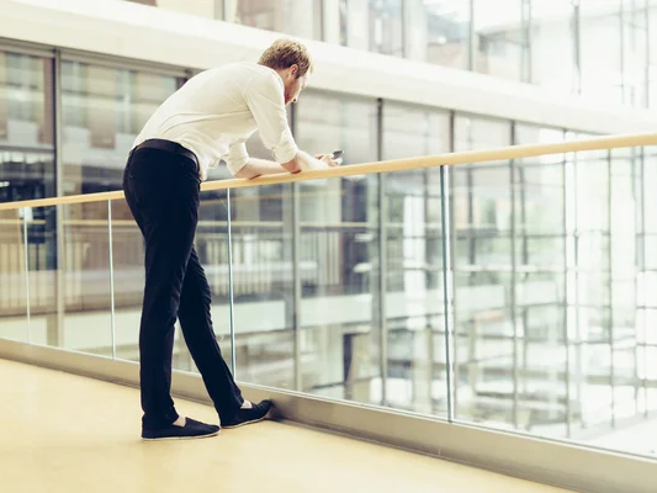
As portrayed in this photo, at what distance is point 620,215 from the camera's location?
413cm

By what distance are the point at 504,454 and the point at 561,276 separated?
6.61 ft

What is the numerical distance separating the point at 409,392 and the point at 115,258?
3.36m

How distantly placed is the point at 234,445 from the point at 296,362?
3.90 meters

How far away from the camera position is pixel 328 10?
27.5 feet

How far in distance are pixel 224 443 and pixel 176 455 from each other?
0.17m

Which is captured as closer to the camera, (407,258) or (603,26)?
(407,258)

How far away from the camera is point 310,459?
82.0 inches

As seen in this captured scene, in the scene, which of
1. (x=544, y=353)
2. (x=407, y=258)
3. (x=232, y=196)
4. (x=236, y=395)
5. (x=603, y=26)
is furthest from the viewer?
(x=603, y=26)

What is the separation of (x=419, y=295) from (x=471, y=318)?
2.17 ft

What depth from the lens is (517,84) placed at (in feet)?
29.0

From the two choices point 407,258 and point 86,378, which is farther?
point 407,258

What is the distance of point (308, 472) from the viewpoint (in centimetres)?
196

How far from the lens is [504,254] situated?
829cm

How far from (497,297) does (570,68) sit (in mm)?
4389

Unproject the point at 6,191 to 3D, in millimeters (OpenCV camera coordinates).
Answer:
(-2482, -423, 6205)

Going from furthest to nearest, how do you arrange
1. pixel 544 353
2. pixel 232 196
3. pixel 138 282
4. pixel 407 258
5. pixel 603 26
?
pixel 603 26, pixel 407 258, pixel 544 353, pixel 138 282, pixel 232 196

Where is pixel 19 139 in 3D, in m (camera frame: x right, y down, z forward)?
(-2.40, -0.83, 6.24)

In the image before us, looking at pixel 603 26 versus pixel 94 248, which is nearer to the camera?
pixel 94 248

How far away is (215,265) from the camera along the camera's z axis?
3962 millimetres

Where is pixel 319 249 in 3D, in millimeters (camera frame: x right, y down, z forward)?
(-73, 26, 6829)

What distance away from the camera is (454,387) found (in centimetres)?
222

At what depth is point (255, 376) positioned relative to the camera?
12.4ft
